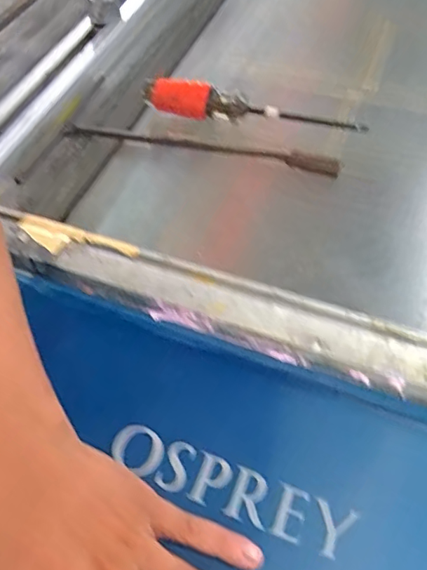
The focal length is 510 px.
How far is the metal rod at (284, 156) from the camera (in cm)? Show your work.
Opposite edges: (70, 125), (340, 169)
Real size ≈ 26.7 cm
Size in the image = √((340 − 70)² + (169 − 125)²) = 274 px
Distance from the camera = focal length × real size / size in the image = 510 × 26.7 / 274 = 49.7 cm
